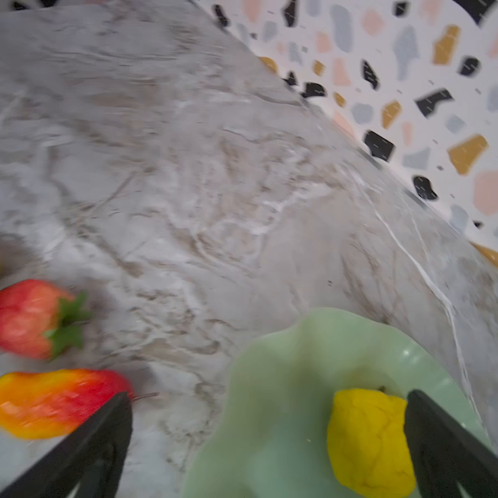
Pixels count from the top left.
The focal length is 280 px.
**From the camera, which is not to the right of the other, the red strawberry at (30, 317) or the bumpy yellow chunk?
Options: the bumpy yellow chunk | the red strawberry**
the red strawberry

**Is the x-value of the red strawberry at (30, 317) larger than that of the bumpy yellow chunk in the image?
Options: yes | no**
no

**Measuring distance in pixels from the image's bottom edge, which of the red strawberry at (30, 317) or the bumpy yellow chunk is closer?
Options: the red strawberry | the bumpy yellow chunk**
the bumpy yellow chunk

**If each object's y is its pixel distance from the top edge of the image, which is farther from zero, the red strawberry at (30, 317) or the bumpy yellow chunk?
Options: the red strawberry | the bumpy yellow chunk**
the bumpy yellow chunk

